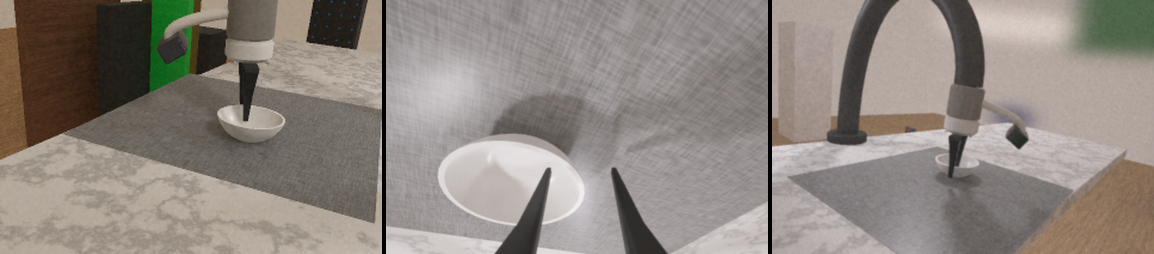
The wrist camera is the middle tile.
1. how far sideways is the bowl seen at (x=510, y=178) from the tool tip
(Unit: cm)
left 5.5 cm
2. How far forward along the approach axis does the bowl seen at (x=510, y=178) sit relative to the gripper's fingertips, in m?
~0.009 m
